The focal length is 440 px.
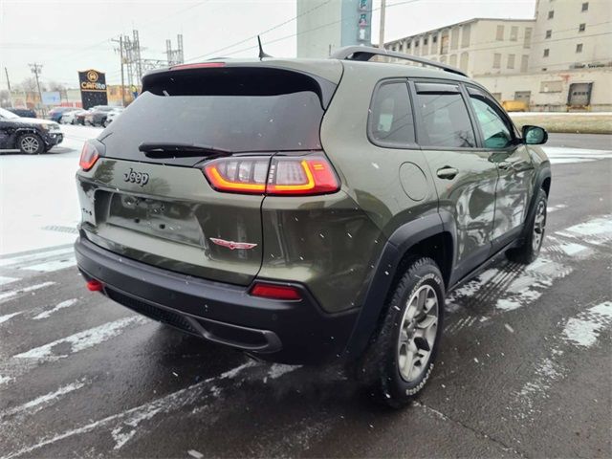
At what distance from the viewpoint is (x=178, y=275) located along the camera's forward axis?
80.8 inches

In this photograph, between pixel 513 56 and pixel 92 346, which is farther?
pixel 513 56

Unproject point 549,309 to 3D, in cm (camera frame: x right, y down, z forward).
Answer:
(198, 65, 361)

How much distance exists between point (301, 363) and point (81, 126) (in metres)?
32.5

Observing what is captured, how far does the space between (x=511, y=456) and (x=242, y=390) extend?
4.60 feet

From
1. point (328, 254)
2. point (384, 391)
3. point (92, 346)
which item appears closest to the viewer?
point (328, 254)

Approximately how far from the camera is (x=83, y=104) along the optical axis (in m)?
47.2

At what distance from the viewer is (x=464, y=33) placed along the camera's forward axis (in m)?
68.6

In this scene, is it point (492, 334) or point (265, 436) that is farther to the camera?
point (492, 334)

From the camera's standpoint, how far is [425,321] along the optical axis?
2553mm

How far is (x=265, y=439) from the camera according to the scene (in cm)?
216

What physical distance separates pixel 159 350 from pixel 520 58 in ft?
264

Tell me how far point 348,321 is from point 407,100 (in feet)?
4.40

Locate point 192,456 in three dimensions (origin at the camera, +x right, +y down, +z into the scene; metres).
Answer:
(-0.52, 1.05, 2.05)

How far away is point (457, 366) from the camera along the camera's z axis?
279 cm

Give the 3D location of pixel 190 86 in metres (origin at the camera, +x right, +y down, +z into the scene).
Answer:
(-0.62, -0.77, 2.40)

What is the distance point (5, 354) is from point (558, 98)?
2467 inches

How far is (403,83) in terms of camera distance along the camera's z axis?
2553 millimetres

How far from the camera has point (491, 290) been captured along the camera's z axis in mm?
3994

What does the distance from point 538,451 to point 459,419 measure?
1.24 feet

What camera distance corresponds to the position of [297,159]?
185 centimetres

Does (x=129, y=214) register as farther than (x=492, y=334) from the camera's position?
No

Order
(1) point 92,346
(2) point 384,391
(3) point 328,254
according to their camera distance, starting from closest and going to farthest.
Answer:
(3) point 328,254, (2) point 384,391, (1) point 92,346
